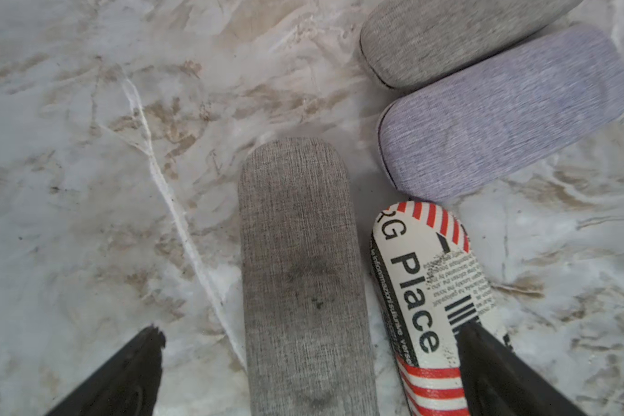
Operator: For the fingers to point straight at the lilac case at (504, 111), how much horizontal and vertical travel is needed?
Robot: right 11.0 cm, up 3.8 cm
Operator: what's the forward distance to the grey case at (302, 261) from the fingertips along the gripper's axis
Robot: 5.1 cm
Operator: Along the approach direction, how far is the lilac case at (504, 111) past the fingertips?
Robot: 10.3 cm
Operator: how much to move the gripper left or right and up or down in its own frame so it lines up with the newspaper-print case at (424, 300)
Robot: right 5.5 cm, down 2.9 cm
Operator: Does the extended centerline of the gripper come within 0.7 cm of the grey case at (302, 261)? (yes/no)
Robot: no
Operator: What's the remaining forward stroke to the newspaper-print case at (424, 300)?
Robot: 4.0 cm
